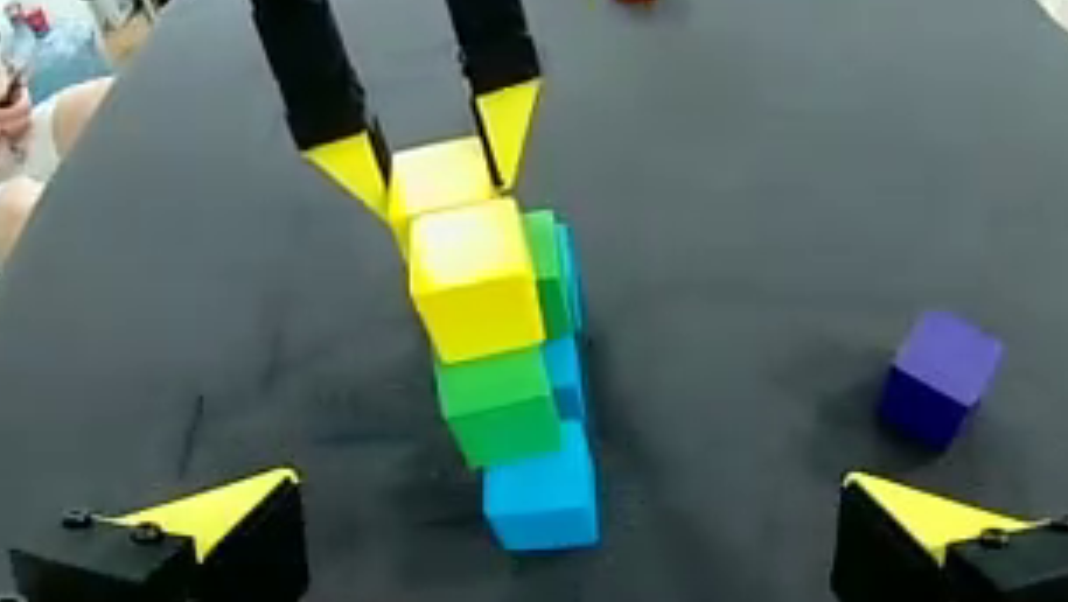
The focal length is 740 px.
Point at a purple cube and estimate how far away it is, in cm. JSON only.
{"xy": [947, 358], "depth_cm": 21.5}
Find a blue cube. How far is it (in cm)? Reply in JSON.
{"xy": [544, 495], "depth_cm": 20.2}
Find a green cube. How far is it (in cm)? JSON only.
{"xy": [498, 400], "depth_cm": 19.4}
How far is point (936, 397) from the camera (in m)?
0.209
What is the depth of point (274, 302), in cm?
31.2
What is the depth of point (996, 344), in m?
0.214
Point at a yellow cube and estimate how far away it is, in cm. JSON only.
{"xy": [474, 288], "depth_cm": 18.7}
